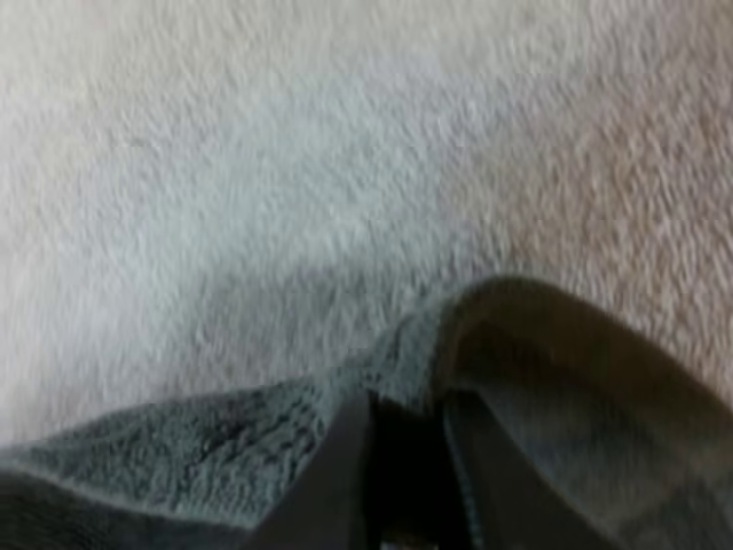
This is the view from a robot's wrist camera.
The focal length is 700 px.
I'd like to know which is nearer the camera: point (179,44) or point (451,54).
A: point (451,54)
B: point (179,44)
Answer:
A
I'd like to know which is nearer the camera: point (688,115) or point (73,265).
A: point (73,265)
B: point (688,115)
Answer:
B
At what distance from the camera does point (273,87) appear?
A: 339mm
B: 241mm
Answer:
B
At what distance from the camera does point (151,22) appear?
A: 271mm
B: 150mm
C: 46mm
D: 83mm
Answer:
A
